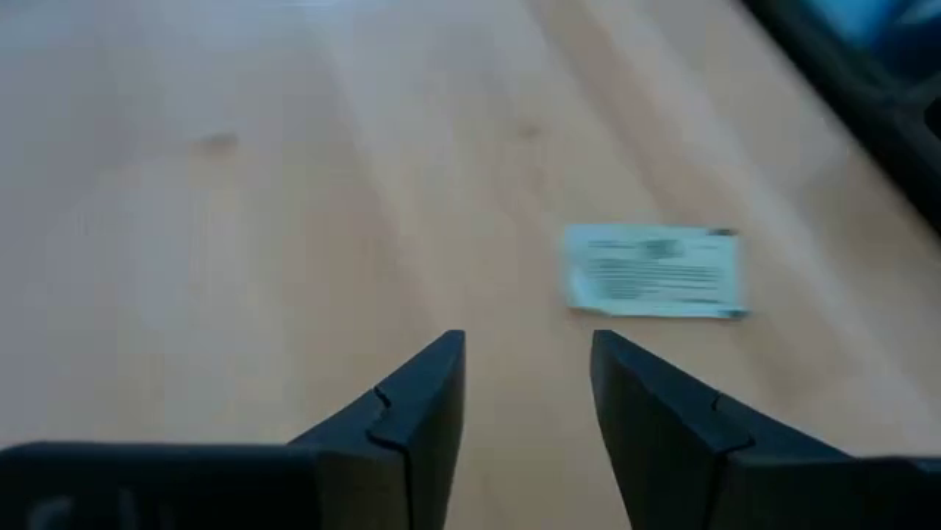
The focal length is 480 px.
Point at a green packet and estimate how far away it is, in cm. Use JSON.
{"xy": [653, 271], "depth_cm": 17.3}
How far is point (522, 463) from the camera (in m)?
0.148
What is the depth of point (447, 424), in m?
0.075
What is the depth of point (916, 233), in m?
0.182
